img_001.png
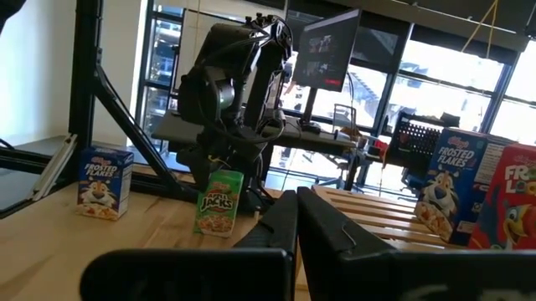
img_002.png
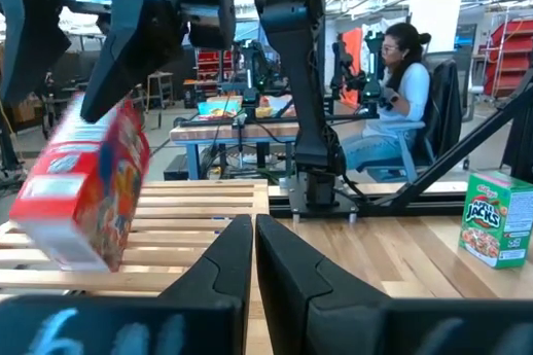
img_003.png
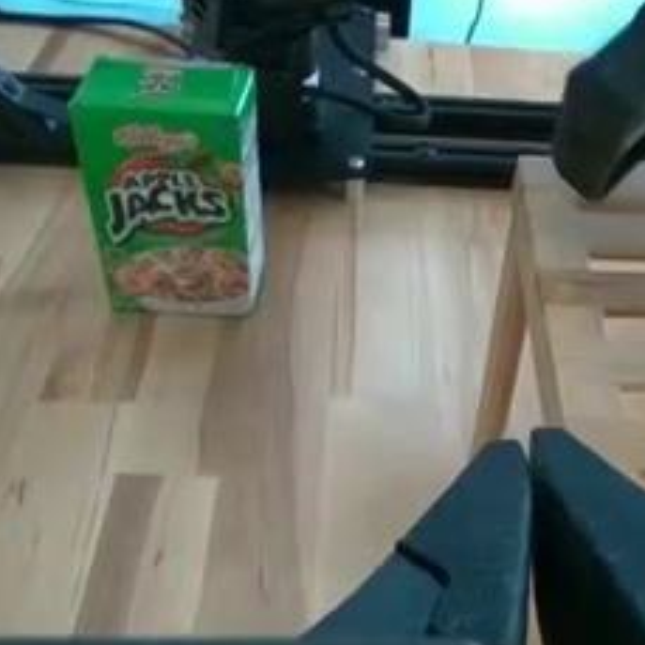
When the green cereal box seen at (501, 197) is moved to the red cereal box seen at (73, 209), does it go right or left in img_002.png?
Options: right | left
left
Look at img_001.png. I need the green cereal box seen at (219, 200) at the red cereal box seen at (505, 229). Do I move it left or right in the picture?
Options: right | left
right
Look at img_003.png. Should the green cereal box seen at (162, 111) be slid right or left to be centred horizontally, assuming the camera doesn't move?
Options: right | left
right
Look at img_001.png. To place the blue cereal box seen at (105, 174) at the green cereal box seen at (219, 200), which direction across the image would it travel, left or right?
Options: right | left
right
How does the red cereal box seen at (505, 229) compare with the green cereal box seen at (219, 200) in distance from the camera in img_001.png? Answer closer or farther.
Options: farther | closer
closer
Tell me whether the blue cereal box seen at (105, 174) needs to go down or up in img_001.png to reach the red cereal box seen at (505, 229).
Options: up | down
down
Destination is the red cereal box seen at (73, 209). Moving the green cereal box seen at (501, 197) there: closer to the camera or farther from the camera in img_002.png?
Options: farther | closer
closer
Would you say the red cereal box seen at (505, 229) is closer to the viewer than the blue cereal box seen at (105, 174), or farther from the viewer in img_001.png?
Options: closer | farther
closer
